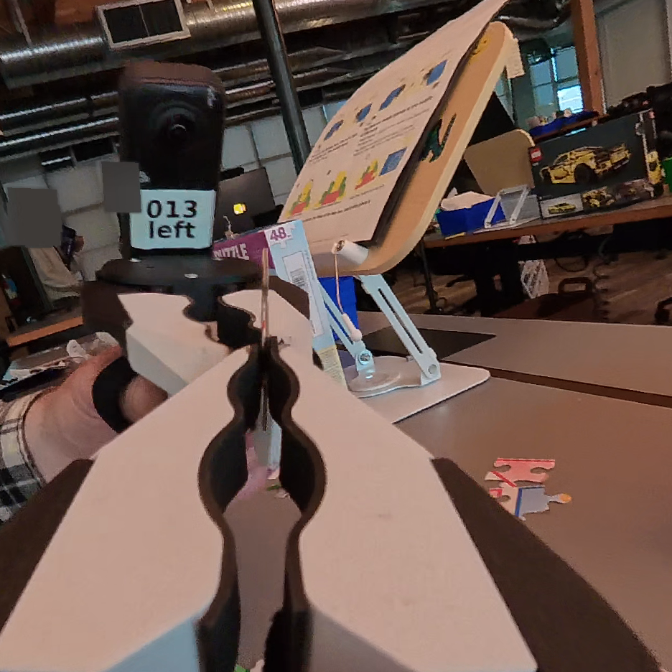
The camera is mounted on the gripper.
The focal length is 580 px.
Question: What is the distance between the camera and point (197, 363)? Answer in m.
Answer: Around 0.169 meters.

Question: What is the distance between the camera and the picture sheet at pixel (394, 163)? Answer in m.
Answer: Around 0.559 meters.

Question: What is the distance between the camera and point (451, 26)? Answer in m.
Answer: Around 0.638 meters.

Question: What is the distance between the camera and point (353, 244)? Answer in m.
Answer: Around 0.544 meters.

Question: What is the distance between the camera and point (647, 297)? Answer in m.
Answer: Around 3.333 meters.

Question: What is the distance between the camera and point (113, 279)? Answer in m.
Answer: Around 0.240 meters.

